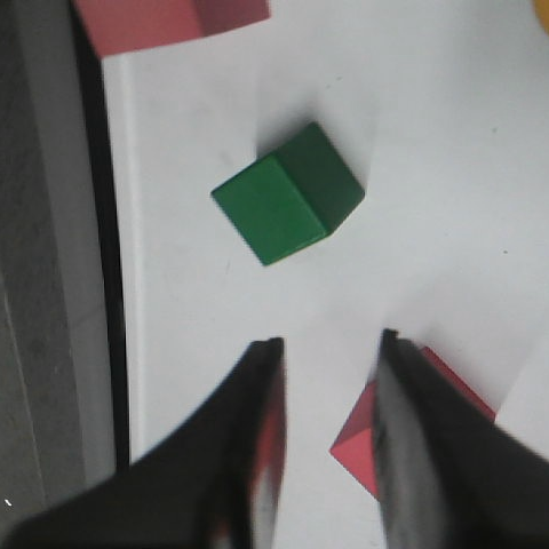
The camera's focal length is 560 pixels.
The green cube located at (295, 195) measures 64 millimeters across.
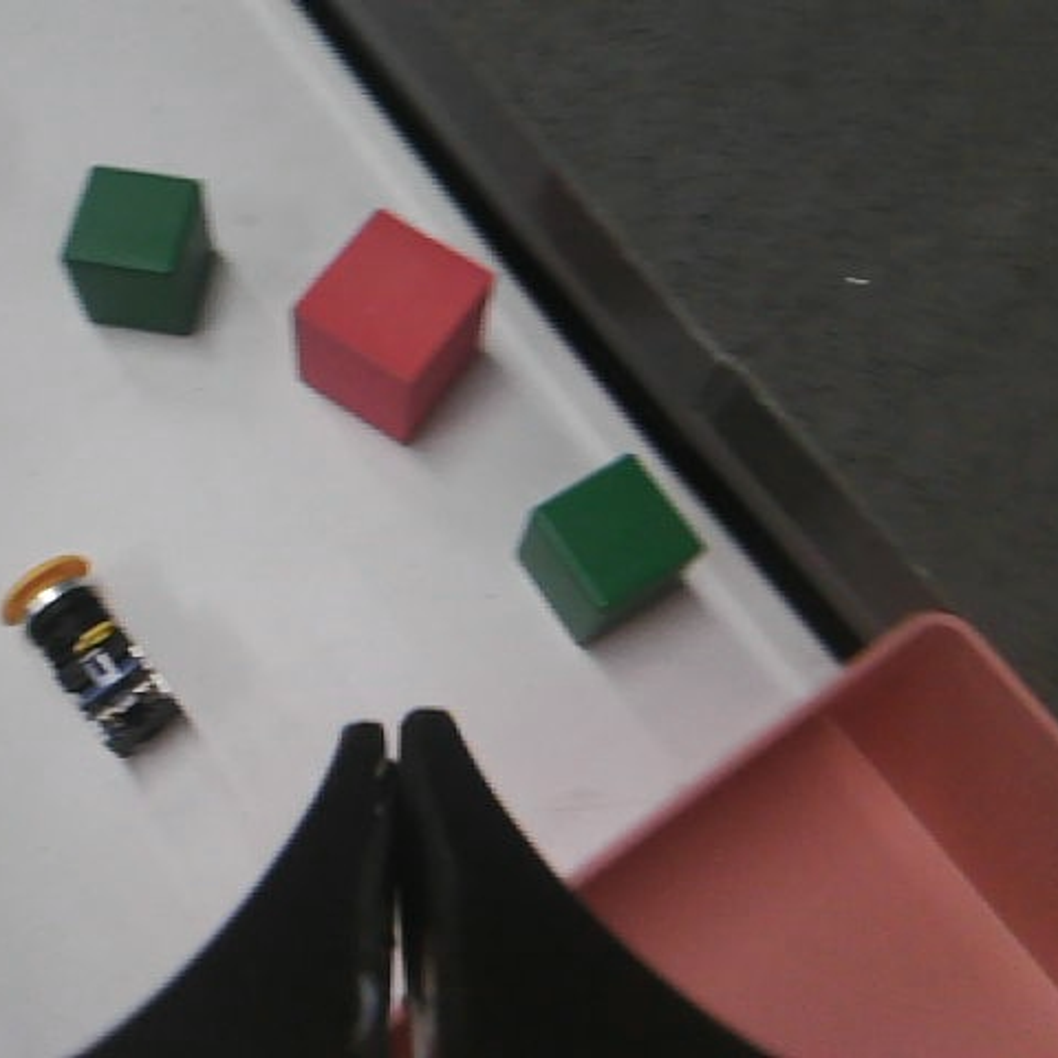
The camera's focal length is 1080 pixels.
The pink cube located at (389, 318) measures 72 millimeters across.
